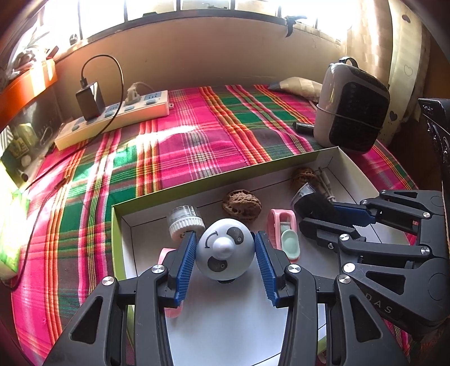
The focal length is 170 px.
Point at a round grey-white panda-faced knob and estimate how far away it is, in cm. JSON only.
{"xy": [224, 253], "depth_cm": 10.4}
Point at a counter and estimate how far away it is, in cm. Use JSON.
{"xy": [197, 141], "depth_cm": 21.4}
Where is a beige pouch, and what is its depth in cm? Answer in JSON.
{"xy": [298, 84], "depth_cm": 33.5}
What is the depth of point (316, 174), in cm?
16.4
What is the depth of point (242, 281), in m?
0.117
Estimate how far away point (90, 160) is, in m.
0.200
